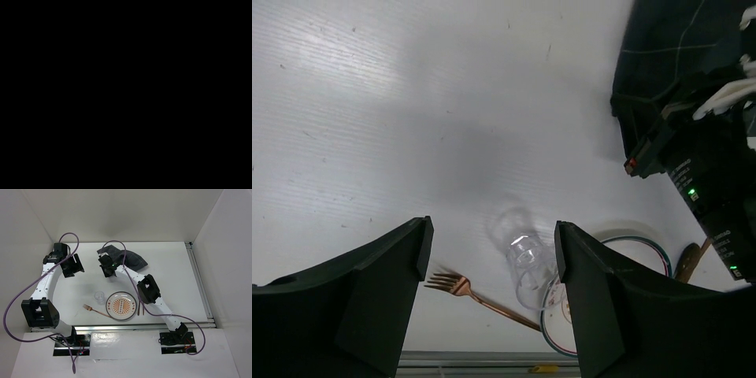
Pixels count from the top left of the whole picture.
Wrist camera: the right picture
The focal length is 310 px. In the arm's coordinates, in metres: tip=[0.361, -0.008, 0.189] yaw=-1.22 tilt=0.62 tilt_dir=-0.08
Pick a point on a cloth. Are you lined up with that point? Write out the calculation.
Cloth: pixel (677, 47)
Going straight down, the gripper lands at: (448, 153)
Gap right in the picture ≈ 0.233 m
Gap up in the picture ≈ 0.105 m
Picture right, in the arm's axes = (cos(yaw), sin(yaw)) = (cos(-1.22), sin(-1.22)) = (0.344, -0.939)
Picture up, in the arm's axes = (-sin(yaw), cos(yaw)) = (0.939, 0.344)
Move = gap right × picture right + gap up × picture up = 0.233 × (0.344, -0.939) + 0.105 × (0.939, 0.344) = (0.179, -0.183) m
Goal = tip + move = (0.361, -0.008) + (0.179, -0.183) = (0.540, -0.191) m
Distance to move = √(0.179² + (-0.183)²) = 0.256 m
Lined up (within 0.02 m)? 0.256 ≥ 0.02, so no
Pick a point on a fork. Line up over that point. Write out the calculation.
Fork: pixel (463, 288)
Going straight down, the gripper lands at: (448, 153)
Gap right in the picture ≈ 0.010 m
Gap up in the picture ≈ -0.164 m
Picture right, in the arm's axes = (cos(yaw), sin(yaw)) = (cos(-1.22), sin(-1.22)) = (0.344, -0.939)
Picture up, in the arm's axes = (-sin(yaw), cos(yaw)) = (0.939, 0.344)
Move = gap right × picture right + gap up × picture up = 0.010 × (0.344, -0.939) + (-0.164) × (0.939, 0.344) = (-0.151, -0.066) m
Goal = tip + move = (0.361, -0.008) + (-0.151, -0.066) = (0.210, -0.074) m
Distance to move = √((-0.151)² + (-0.066)²) = 0.165 m
Lined up already (within 0.02 m)? 0.165 ≥ 0.02, so no
